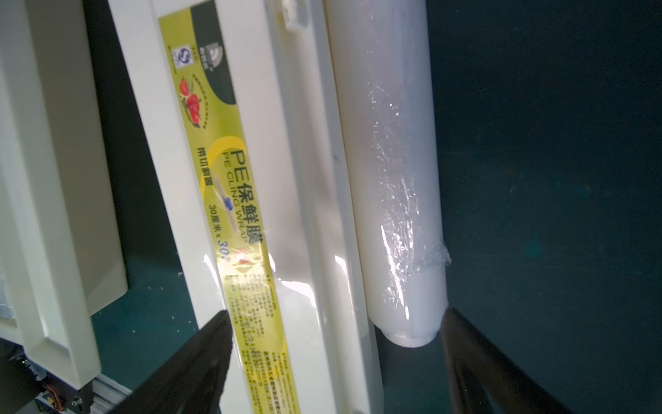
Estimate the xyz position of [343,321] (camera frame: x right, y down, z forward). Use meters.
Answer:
(0.007, 0.061, 0.123)

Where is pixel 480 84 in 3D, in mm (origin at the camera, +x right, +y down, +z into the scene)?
(99, -70, 153)

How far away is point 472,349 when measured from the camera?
0.074 metres

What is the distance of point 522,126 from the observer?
152 mm

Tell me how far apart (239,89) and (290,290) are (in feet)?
0.296

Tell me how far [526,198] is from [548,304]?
7.6cm

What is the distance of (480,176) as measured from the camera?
16.3 centimetres

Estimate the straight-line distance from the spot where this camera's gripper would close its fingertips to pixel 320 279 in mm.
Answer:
25

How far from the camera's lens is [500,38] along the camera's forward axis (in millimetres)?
146

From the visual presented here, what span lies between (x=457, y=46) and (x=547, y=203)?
0.115 meters

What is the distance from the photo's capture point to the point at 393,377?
8.30 inches

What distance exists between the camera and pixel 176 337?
27.1 cm

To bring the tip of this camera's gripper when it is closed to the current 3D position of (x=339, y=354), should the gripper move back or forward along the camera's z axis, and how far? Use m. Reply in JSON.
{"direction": "forward", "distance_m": 0.031}

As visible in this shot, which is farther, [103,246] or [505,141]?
[103,246]

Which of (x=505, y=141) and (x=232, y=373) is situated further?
(x=505, y=141)

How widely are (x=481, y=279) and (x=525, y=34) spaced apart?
0.156 metres

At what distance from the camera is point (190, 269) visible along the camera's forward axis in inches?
5.00

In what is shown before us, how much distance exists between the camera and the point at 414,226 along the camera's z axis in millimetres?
130

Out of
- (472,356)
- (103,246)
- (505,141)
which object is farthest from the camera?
(103,246)

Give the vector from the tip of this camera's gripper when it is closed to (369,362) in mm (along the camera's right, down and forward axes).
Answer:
(23, 41, 43)

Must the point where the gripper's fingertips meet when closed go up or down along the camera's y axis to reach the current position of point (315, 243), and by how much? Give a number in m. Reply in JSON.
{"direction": "up", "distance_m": 0.030}

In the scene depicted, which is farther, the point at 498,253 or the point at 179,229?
the point at 498,253

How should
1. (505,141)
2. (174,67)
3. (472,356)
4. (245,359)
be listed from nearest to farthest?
1. (472,356)
2. (174,67)
3. (245,359)
4. (505,141)

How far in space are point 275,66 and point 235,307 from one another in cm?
11.3

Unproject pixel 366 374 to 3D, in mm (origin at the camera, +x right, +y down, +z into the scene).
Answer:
(21, 93, 131)

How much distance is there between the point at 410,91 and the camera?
0.392 ft

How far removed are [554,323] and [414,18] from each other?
217 mm
